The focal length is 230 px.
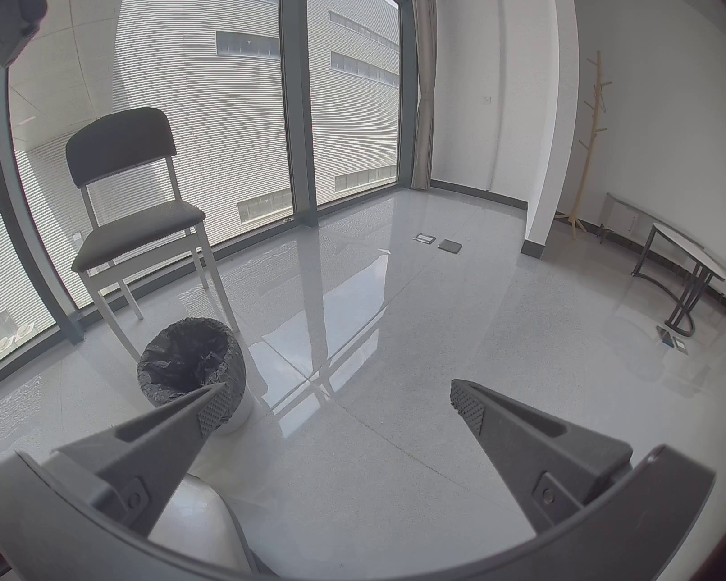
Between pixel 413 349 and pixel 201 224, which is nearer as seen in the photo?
pixel 201 224

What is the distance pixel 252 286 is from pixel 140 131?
0.768 meters

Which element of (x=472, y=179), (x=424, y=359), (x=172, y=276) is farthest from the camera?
(x=472, y=179)

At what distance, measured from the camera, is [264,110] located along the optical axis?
103.4cm

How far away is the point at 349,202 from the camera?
1843 millimetres

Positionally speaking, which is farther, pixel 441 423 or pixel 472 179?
pixel 472 179

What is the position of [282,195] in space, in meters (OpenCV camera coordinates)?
(-0.522, -0.622, 1.395)

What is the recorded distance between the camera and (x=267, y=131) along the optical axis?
111.2cm

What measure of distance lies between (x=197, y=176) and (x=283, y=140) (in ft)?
1.935

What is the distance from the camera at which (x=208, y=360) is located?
0.466 metres

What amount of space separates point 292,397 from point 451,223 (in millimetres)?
1564

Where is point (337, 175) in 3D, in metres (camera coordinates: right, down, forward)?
(-0.190, -0.916, 1.722)

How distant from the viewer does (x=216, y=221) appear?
3.613 feet

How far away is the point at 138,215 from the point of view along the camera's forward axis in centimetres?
51.0

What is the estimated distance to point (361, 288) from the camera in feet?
3.282

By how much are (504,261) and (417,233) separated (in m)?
0.561

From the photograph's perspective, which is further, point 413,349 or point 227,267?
point 227,267

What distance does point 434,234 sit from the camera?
147.3 centimetres

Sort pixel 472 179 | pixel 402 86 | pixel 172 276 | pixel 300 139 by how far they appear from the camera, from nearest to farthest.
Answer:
pixel 172 276 < pixel 300 139 < pixel 402 86 < pixel 472 179

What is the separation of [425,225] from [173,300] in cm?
158.0

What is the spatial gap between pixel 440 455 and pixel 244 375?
0.490 m

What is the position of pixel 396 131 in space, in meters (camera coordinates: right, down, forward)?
(0.390, -1.647, 2.119)

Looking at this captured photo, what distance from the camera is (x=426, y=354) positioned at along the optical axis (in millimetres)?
738
